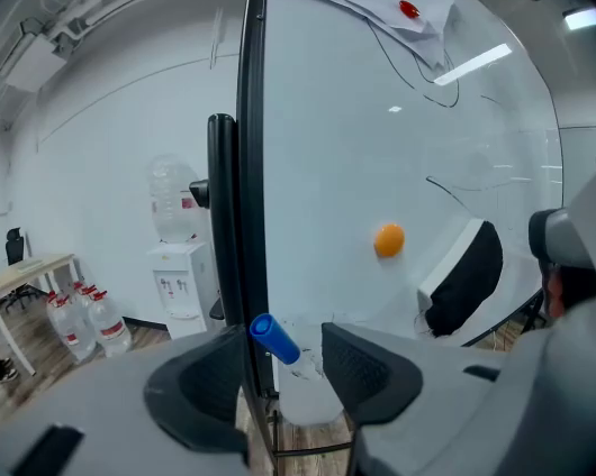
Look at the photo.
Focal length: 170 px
How much distance lies between the spot at pixel (359,95) and the spot at pixel (182,284), point to point (centimeters)? Just the number.
=> 105.0
Give me the difference in range between the spot at pixel (182,284) and the spot at pixel (288,245), the first being farther. Answer in centimeters. Just the number.
=> 66.8
Which one is more distant from the lens: the spot at pixel (402,302) or the spot at pixel (359,95)?
=> spot at pixel (402,302)
What distance separates the spot at pixel (272,246) from the camera (centimeters)? Just the number.
=> 13.7
From where this photo was taken, how far away is the spot at pixel (333,282) (centimeters)? Just the number.
=> 15.1
please estimate depth for the spot at pixel (260,262)
Answer in centimeters. Just the number.
=> 13.7
how far is it the spot at pixel (272,246) to the spot at pixel (288,245)
Answer in centimeters. Just the number.
=> 1.3
